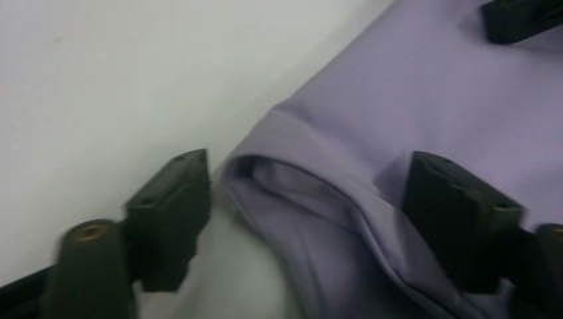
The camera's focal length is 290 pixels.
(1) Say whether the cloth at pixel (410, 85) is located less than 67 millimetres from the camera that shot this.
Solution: nope
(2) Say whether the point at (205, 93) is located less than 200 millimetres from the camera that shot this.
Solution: yep
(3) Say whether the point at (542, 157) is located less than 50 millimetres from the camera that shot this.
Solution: nope
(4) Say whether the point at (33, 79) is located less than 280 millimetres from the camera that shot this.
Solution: yep
